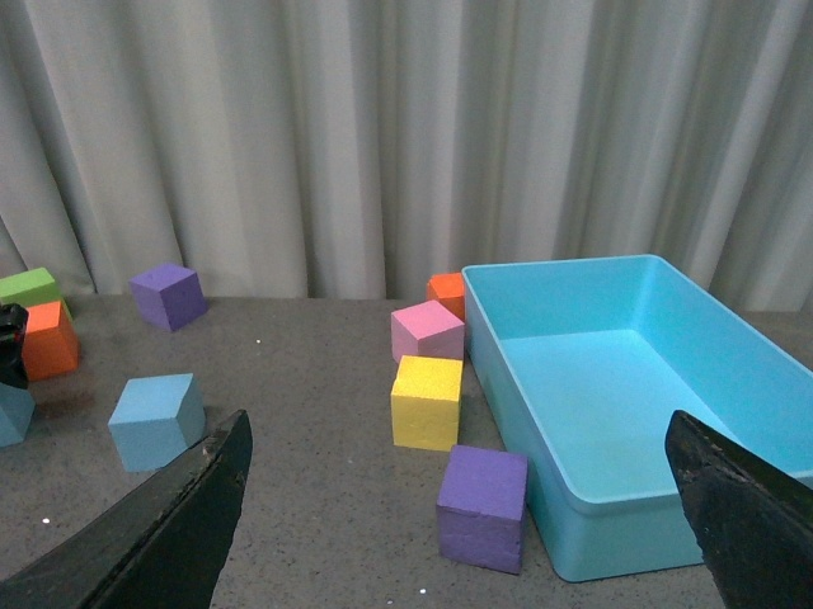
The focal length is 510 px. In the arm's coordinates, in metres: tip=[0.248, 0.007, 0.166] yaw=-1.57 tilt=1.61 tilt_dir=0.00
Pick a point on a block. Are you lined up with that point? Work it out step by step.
Block: at (480, 500)
Spot straight below the gripper: below the picture
Error right in the picture ≈ 0.037 m
Error up in the picture ≈ 0.170 m
Picture right, in the arm's axes = (cos(yaw), sin(yaw)) = (cos(-1.57), sin(-1.57)) = (0.001, -1.000)
Picture up, in the arm's axes = (-sin(yaw), cos(yaw)) = (1.000, 0.001)
Move = error right * picture right + error up * picture up = 0.037 * (0.001, -1.000) + 0.170 * (1.000, 0.001) = (0.170, -0.037) m
Target = tip + move = (0.248, 0.007) + (0.170, -0.037) = (0.418, -0.030) m
Length of the move = sqrt(0.170^2 + (-0.037)^2) = 0.174 m
Lined up (within 0.02 m)? 0.174 >= 0.02, so no
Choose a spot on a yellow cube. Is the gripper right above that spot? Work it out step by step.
Yellow cube: at (424, 399)
Spot straight below the gripper: below the picture
Error right in the picture ≈ 0.001 m
Error up in the picture ≈ 0.275 m
Picture right, in the arm's axes = (cos(yaw), sin(yaw)) = (cos(-1.57), sin(-1.57)) = (0.001, -1.000)
Picture up, in the arm's axes = (-sin(yaw), cos(yaw)) = (1.000, 0.001)
Move = error right * picture right + error up * picture up = 0.001 * (0.001, -1.000) + 0.275 * (1.000, 0.001) = (0.275, -0.001) m
Target = tip + move = (0.248, 0.007) + (0.275, -0.001) = (0.523, 0.006) m
Length of the move = sqrt(0.275^2 + (-0.001)^2) = 0.275 m
Lined up (within 0.02 m)? 0.275 >= 0.02, so no
